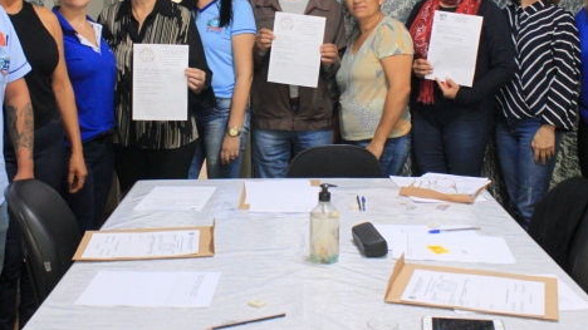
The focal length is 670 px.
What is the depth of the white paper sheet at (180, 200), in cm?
240.4
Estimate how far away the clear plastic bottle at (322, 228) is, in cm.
178.0
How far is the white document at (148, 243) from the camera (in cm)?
191.8
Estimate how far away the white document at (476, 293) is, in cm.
158.4
